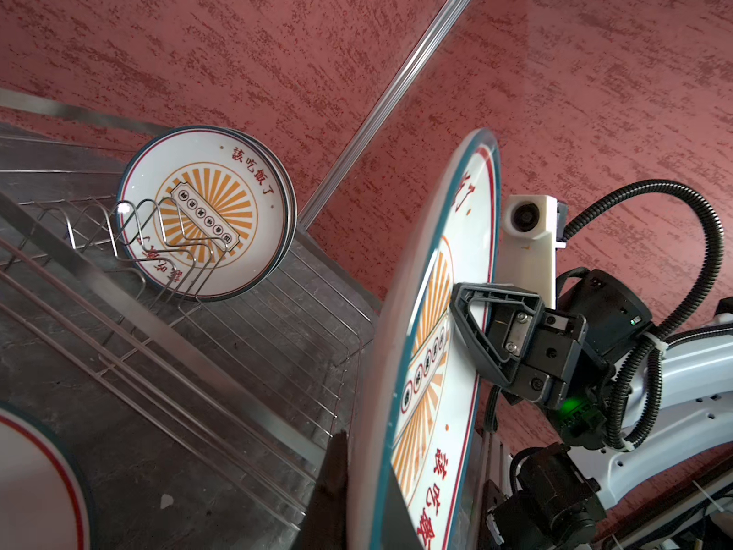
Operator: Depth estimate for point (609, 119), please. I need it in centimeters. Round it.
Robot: About 68 centimeters.
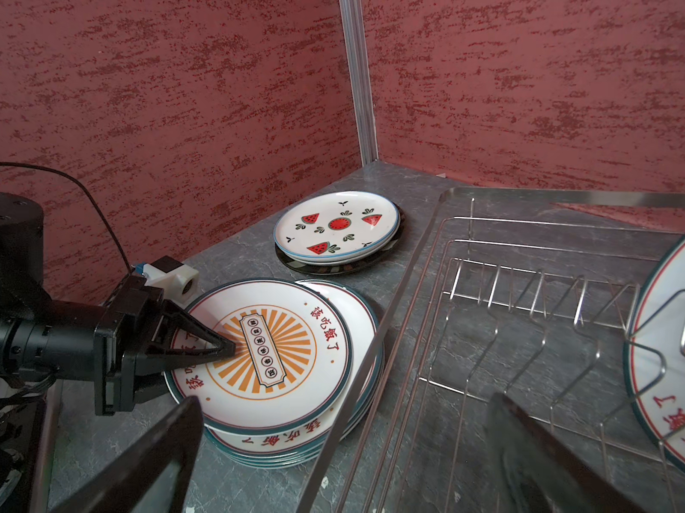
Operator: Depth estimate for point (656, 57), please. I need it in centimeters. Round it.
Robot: About 33 centimeters.
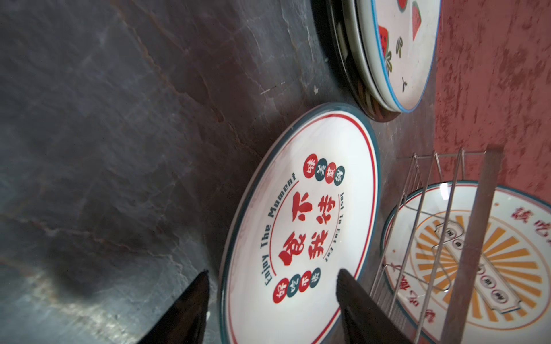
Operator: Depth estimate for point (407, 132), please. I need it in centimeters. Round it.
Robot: About 34 centimeters.
